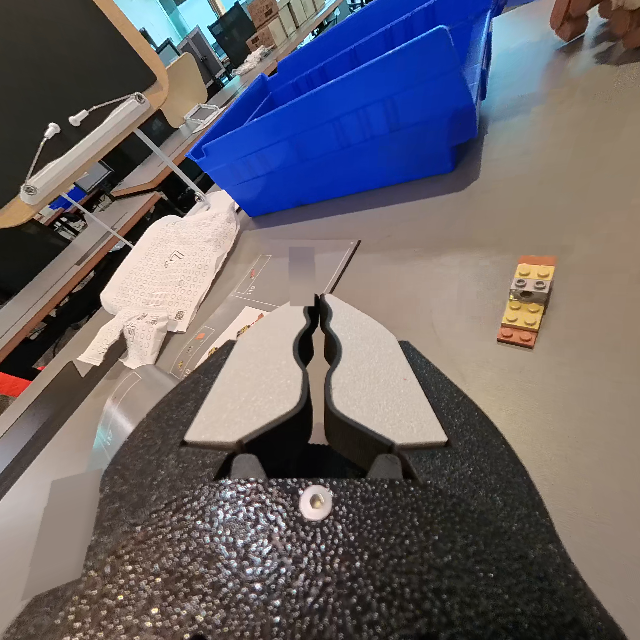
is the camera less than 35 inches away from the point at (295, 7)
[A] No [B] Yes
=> A
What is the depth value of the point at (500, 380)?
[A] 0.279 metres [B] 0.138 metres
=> B
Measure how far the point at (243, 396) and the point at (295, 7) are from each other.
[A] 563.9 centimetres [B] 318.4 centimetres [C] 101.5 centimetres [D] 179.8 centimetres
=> B
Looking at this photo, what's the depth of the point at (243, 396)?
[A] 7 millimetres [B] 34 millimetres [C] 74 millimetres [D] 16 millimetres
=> C
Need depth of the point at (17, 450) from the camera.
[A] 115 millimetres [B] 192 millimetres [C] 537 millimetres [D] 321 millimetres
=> D
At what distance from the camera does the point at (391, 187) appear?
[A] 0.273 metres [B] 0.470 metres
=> A
